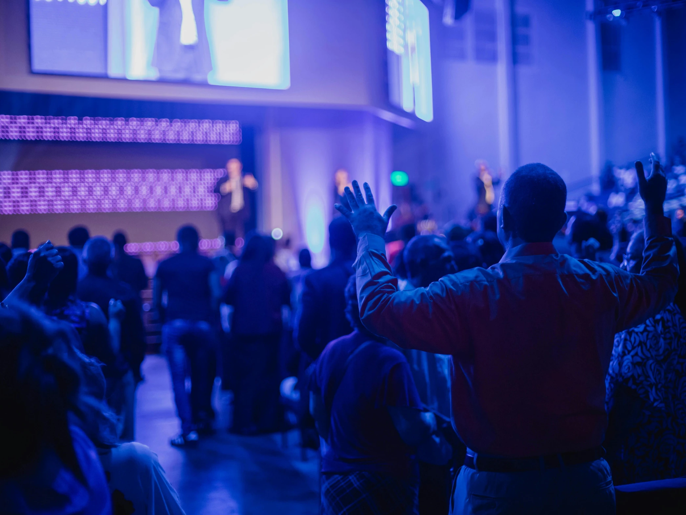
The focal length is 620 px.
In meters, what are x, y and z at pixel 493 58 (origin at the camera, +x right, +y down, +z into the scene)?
(4.41, -5.84, 17.97)

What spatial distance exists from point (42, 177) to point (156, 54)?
136 inches

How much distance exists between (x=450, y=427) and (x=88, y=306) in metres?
1.80

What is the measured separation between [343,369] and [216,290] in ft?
10.4

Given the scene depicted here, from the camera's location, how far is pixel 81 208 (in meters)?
11.8

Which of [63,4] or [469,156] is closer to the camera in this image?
[63,4]

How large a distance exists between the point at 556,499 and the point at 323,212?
35.2 feet

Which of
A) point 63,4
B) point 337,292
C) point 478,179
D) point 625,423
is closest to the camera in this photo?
point 625,423

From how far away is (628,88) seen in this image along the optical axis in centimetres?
1950

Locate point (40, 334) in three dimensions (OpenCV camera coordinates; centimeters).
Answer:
(-55, 14, 113)

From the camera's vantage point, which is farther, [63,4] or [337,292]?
[63,4]

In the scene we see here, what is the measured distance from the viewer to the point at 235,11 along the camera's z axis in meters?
9.87

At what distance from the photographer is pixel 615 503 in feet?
4.98

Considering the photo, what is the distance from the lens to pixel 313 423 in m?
4.38

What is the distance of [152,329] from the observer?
9629 mm

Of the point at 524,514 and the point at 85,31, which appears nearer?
the point at 524,514

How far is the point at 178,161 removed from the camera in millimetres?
12706

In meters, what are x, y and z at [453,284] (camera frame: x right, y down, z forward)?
(0.26, 0.06, 1.45)

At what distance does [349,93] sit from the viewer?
1120cm

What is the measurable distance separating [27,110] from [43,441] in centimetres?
1082

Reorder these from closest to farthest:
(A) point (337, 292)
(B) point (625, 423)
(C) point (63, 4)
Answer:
(B) point (625, 423), (A) point (337, 292), (C) point (63, 4)

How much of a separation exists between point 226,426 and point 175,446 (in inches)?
24.3

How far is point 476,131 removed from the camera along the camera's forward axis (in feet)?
58.4
